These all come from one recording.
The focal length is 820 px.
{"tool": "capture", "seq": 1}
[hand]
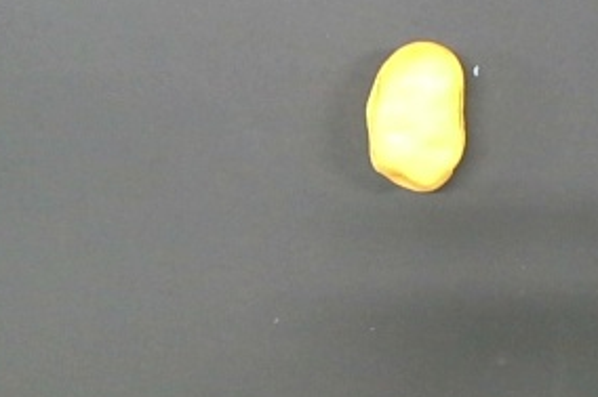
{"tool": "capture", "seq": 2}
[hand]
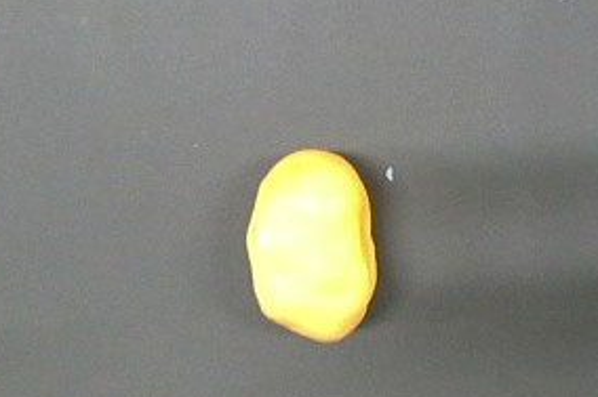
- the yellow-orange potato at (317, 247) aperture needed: 6 cm
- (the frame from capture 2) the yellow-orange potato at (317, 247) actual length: 9 cm
